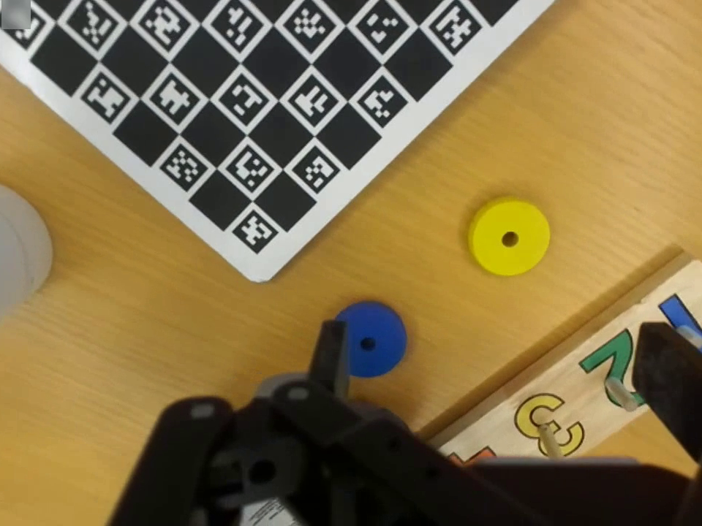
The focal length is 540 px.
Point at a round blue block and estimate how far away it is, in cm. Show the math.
Pixel: (382, 348)
Edge pixels: (365, 300), (383, 375)
Apparent size = √((383 - 365)² + (375 - 300)²) = 77 px
True size ≈ 3.9 cm
Depth = focal length · true size / apparent size = 540 · 3.9 / 77 = 27.4 cm
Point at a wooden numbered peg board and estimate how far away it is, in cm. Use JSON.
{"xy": [594, 372], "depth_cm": 26.2}
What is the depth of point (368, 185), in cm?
24.2
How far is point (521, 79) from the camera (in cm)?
22.7
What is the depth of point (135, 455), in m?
0.287
